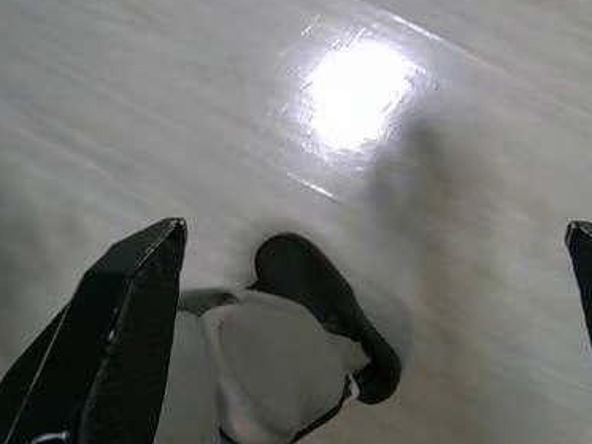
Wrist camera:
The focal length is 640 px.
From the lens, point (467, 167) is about 58.1 centimetres away.
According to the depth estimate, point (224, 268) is 62.6 centimetres from the camera.
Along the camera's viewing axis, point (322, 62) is 58.5 centimetres out.
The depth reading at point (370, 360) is 58.9 centimetres.
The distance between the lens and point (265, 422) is 28.0 centimetres.
